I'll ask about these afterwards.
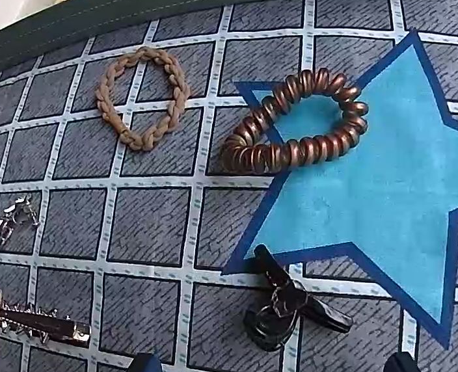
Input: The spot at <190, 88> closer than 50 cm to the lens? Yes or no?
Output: Yes.
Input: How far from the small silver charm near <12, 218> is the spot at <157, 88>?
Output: 10.1 cm.
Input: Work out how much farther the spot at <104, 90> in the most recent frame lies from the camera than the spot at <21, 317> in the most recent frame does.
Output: 2.8 cm.
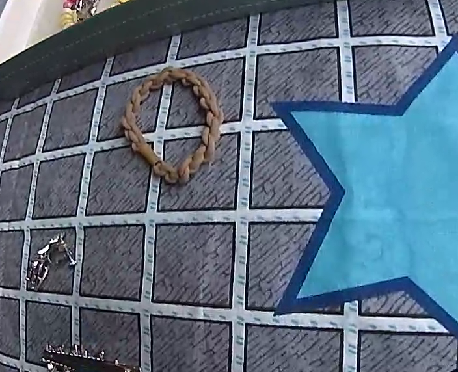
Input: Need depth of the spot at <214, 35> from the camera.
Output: 19.5 cm.
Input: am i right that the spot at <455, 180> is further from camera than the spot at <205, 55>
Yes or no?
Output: No.
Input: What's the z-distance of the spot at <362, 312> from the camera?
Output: 13.2 cm.
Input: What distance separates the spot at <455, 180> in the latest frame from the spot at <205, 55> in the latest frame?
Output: 12.8 cm.
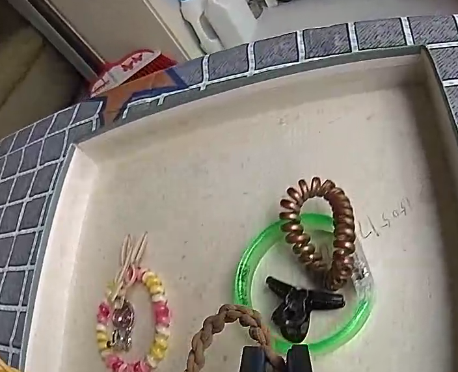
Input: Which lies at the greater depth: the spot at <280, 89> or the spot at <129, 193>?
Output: The spot at <129, 193>.
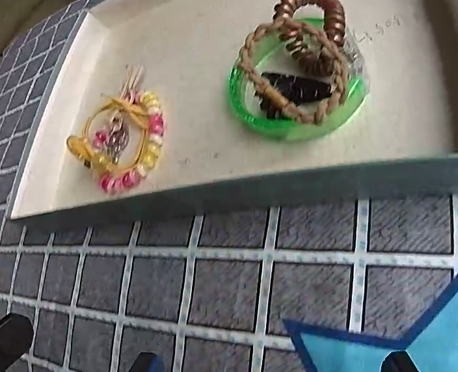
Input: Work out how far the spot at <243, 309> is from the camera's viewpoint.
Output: 18.0 cm.
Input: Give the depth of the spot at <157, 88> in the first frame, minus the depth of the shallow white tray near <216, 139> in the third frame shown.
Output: -10.5 cm.
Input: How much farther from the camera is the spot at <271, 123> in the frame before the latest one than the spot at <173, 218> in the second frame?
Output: 11.3 cm.
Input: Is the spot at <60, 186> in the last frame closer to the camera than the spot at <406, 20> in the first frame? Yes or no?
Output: No.
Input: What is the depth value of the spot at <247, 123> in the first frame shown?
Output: 16.3 cm.
